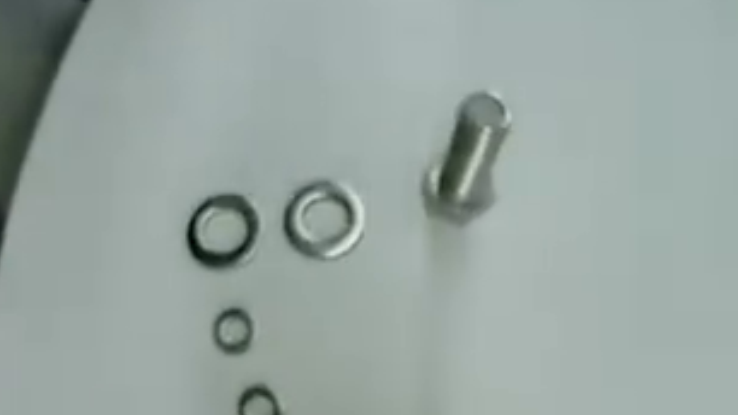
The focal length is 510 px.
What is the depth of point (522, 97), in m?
0.251
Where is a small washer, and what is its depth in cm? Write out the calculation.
Pixel: (331, 247)
Opposite edges: (285, 219), (362, 219)
Apparent size = 362 − 285 = 77 px
Actual size ≈ 3.4 cm
Depth = focal length × actual size / apparent size = 510 × 3.4 / 77 = 22.5 cm
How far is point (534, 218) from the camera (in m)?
0.231
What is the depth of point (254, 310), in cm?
20.5
